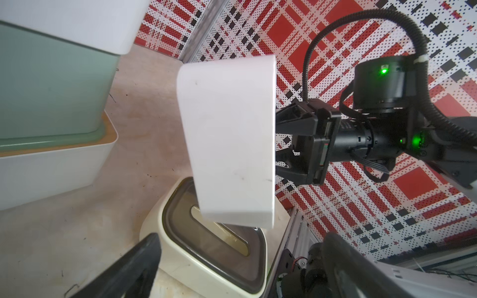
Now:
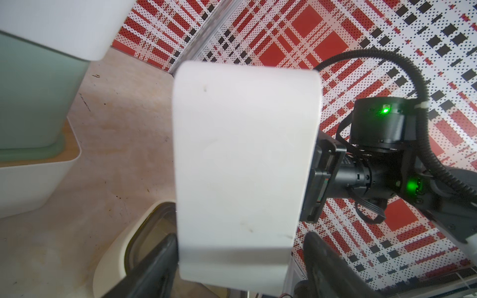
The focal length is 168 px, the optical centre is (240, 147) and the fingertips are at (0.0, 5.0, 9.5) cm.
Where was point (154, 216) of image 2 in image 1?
[180, 190]
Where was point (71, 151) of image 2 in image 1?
[111, 135]
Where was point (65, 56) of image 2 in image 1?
[100, 52]
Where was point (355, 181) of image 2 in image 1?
[356, 144]
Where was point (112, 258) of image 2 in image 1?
[151, 222]
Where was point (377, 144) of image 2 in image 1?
[379, 105]
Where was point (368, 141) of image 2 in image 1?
[369, 104]
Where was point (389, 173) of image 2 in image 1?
[394, 132]
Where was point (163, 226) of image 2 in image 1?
[188, 198]
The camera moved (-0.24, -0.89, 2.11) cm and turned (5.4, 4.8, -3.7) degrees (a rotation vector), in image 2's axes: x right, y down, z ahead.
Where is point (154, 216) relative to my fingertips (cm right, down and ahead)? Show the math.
Match in image 1: (180, 190)
Lens distortion: small, but non-square pixels can throw off triangulation
Depth by eye ~ 21.7 cm
Right of the camera ~ -11.2 cm
Down from the camera ~ 8.4 cm
From the fingertips = (right, down, depth) - fingertips = (-11.2, 8.4, 21.7) - (0.0, 5.0, 9.5) = (-11.2, 3.4, 12.2) cm
If I closed now, would that point be between the fingertips? no
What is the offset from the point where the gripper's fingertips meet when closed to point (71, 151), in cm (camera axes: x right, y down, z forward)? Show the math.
Match in image 1: (111, 135)
Lens distortion: small
Corrected for the turn = (111, 135) rotated by (-5.4, -4.8, 3.7) degrees = (88, 141)
Shift in x = 88 - 71 = 17 px
Pixels from centre = 88 - 240 = -152 px
Depth = (focal length * move right - pixels from centre * move ahead) / shift = (168 * (-0.24) - (-152) * 2.11) / 17 = (-40.32 - (-320.72)) / 17 = 280.4 / 17 = 16.5 cm
Right of the camera = (x - centre x) * depth / focal length = (71 - 240) * 16.5 / 168 = -16.6 cm
Down from the camera = (y - centre y) * depth / focal length = (151 - 147) * 16.5 / 168 = 0.4 cm
From the fingertips = (right, down, depth) - fingertips = (-16.6, 0.4, 16.5) - (0.0, 5.0, 9.5) = (-16.6, -4.6, 7.0) cm
If I closed now, would that point be between the fingertips? no
